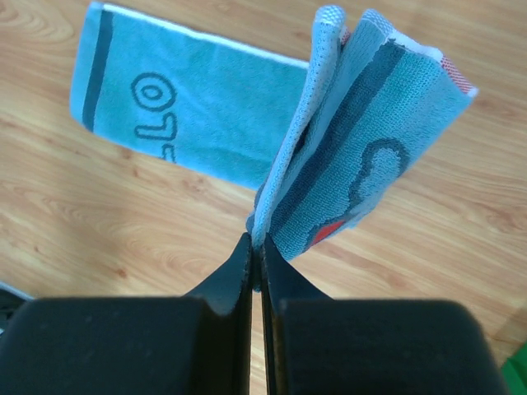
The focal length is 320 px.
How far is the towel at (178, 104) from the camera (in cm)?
30.5
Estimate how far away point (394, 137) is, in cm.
14.7
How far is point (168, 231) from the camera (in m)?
0.369
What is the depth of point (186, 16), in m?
0.288
